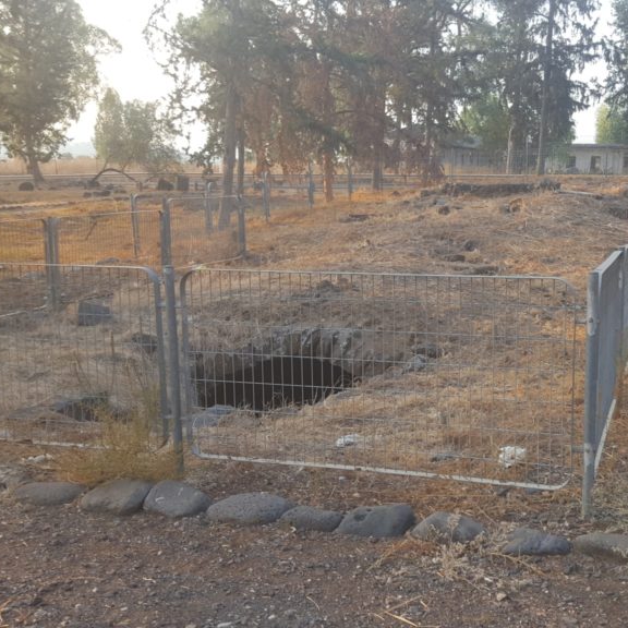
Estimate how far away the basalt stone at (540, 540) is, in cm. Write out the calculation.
Edge pixels: (500, 546), (571, 546)
Actual span ≈ 35.6 cm
Span in the image = 571 − 500 = 71 px
Focal length ≈ 840 px
Distance from the camera = focal length × actual span ÷ span in the image = 840 × 35.6 ÷ 71 = 421.2 cm
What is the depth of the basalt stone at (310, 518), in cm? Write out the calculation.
Edge pixels: (281, 515), (341, 521)
Actual span ≈ 32.9 cm
Span in the image = √((341 − 281)² + (521 − 515)²) = 60 px
Distance from the camera = focal length × actual span ÷ span in the image = 840 × 32.9 ÷ 60 = 460.6 cm
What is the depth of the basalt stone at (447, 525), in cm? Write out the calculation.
Edge pixels: (415, 526), (484, 530)
Actual span ≈ 36.3 cm
Span in the image = √((484 − 415)² + (530 − 526)²) = 69 px
Distance from the camera = focal length × actual span ÷ span in the image = 840 × 36.3 ÷ 69 = 441.9 cm
